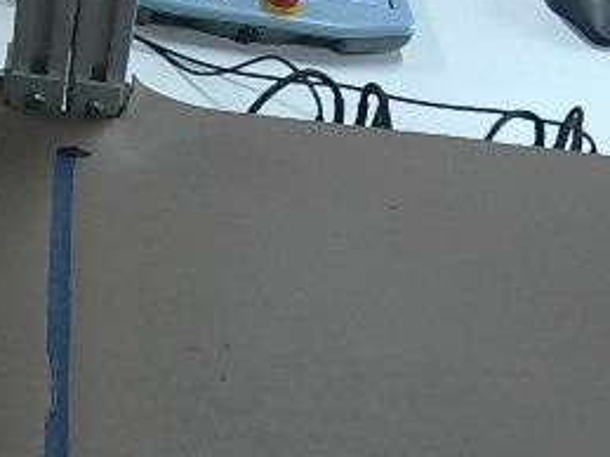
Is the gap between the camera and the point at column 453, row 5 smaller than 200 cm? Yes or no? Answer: Yes
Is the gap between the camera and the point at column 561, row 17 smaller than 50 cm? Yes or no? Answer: No
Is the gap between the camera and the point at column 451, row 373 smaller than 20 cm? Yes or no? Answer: No
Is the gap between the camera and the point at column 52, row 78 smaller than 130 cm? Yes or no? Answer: Yes
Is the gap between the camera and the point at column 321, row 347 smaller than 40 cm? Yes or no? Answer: No
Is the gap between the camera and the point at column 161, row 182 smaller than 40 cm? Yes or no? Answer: No
